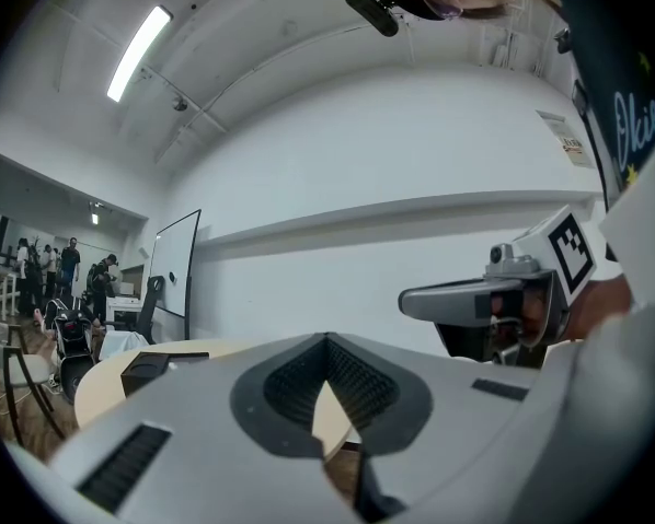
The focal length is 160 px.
From where this photo was taken, how far away is the spot at pixel (x=179, y=254) in centimeters? Answer in a sentence.
Answer:
The distance from the camera to the spot at pixel (x=179, y=254) is 115.8 cm.
Find a whiteboard and give the pixel. If it isn't there, say unknown.
Answer:
(x=173, y=277)
